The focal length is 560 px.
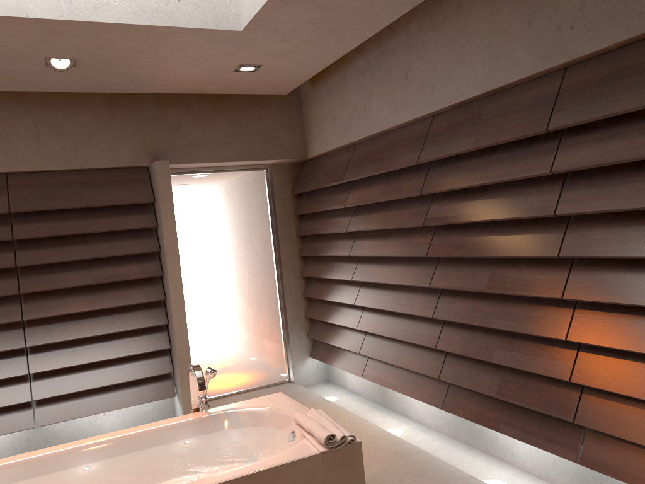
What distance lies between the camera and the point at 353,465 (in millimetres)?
2277

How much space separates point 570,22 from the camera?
2419 mm

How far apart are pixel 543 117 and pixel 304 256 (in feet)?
9.78

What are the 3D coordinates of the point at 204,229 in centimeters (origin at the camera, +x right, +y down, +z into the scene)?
(-102, -11, 482)

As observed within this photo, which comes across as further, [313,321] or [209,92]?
[313,321]

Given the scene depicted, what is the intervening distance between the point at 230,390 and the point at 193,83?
2.60 meters

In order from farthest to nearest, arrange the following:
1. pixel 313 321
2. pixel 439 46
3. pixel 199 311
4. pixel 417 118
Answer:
pixel 313 321, pixel 199 311, pixel 417 118, pixel 439 46

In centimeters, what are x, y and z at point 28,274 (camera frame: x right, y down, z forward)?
(-209, 23, 396)

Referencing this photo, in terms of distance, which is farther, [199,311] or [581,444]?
[199,311]

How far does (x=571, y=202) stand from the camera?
8.03 ft

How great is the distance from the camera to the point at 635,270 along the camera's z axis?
2260 mm

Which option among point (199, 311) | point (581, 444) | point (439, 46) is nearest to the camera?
point (581, 444)

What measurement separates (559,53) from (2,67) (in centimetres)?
301

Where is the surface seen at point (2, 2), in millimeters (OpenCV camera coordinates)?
(-1468, -1096, 2560)

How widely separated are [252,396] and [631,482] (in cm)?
313

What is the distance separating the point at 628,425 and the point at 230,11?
2.78 m

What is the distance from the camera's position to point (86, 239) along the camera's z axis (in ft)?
13.6

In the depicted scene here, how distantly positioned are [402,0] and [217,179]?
98.7 inches

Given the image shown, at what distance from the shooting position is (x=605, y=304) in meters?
2.43

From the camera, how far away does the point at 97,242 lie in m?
4.16

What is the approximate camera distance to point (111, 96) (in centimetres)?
424

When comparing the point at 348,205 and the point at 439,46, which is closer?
the point at 439,46

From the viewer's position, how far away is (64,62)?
3.30 meters
